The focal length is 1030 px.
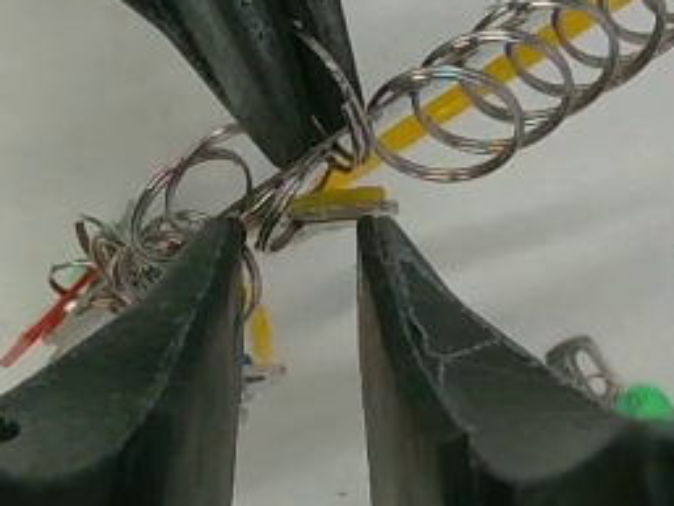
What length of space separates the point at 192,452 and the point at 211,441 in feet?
0.038

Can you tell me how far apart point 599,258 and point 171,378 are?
0.837 feet

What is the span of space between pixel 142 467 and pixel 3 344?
221 mm

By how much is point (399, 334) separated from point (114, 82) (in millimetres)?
211

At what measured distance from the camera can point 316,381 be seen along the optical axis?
294 mm

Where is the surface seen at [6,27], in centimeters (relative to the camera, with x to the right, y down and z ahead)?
(-9.5, -6.4, 28.5)

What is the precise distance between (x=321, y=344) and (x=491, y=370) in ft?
0.676

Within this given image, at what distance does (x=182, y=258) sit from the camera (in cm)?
12.3

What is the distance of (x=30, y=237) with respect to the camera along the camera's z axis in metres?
0.278

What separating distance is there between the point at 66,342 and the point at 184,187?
53 mm

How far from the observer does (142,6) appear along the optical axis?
0.152 metres

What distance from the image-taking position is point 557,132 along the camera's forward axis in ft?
1.074

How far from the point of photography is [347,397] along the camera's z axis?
29.6cm

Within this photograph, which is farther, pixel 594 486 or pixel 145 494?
pixel 145 494

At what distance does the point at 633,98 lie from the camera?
0.337 metres

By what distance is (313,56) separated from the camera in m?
0.138

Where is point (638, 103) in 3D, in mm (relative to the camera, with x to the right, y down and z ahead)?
(100, -50, 338)

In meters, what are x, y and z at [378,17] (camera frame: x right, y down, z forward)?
(0.013, -0.074, 0.317)

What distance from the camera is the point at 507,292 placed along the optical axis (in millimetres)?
314
